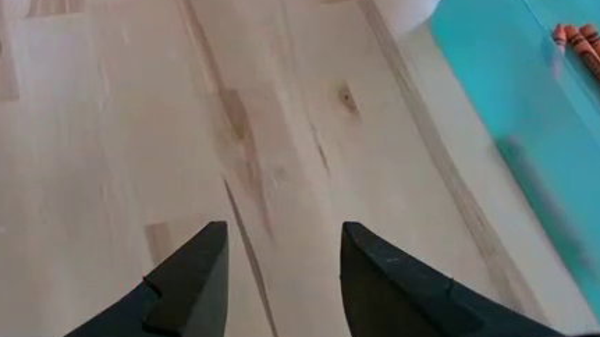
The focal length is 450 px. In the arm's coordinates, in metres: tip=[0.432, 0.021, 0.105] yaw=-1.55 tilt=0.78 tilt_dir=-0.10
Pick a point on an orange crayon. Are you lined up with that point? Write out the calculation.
Orange crayon: pixel (592, 35)
Going straight down, the gripper lands at: (242, 307)
Gap right in the image ≈ 0.239 m
Gap up in the image ≈ 0.183 m
Image right, in the arm's axes = (cos(yaw), sin(yaw)) = (cos(-1.55), sin(-1.55)) = (0.021, -1.000)
Image up, in the arm's axes = (-sin(yaw), cos(yaw)) = (1.000, 0.021)
Move = gap right × image right + gap up × image up = 0.239 × (0.021, -1.000) + 0.183 × (1.000, 0.021) = (0.188, -0.235) m
New position = tip + move = (0.432, 0.021) + (0.188, -0.235) = (0.620, -0.214) m
Distance to move = √(0.188² + (-0.235)²) = 0.301 m
Lined up (within 0.02 m)? 0.301 ≥ 0.02, so no
